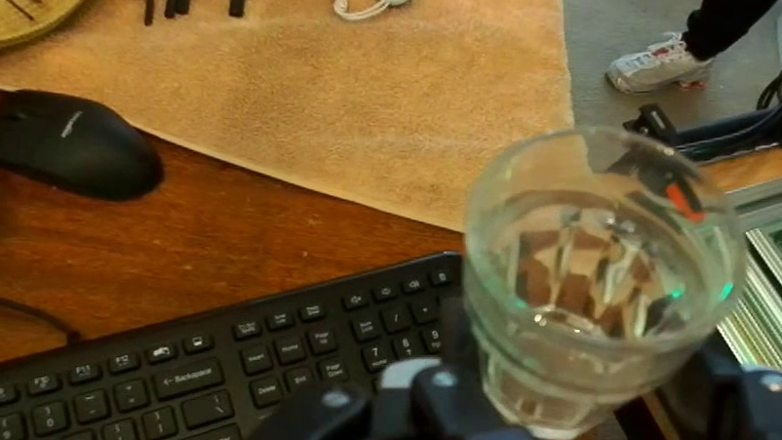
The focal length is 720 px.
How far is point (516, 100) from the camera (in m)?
0.559
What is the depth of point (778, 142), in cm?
66.0
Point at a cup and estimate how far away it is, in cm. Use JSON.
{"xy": [606, 256], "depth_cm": 16.0}
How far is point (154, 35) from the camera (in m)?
0.505
